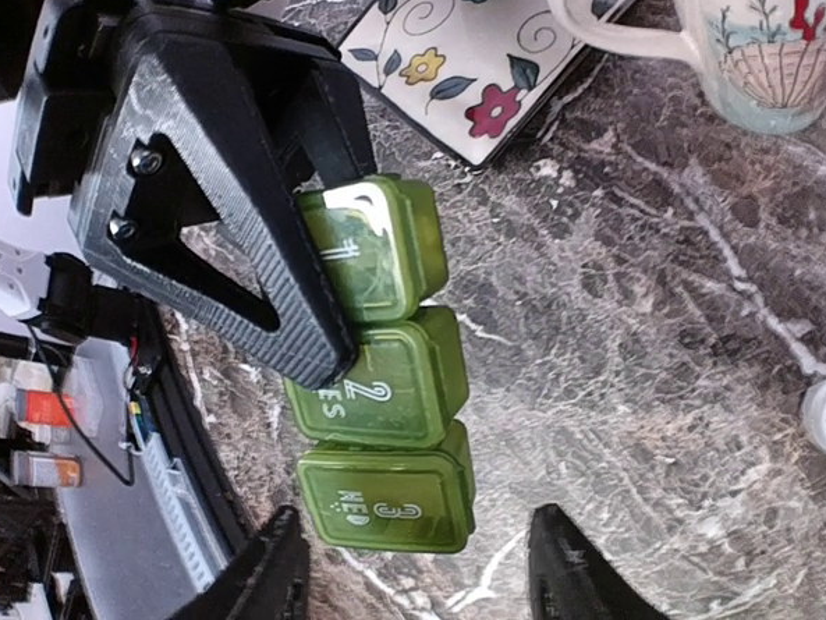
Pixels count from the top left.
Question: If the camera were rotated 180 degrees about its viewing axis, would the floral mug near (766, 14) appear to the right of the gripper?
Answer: no

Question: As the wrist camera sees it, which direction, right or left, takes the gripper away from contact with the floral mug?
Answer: left

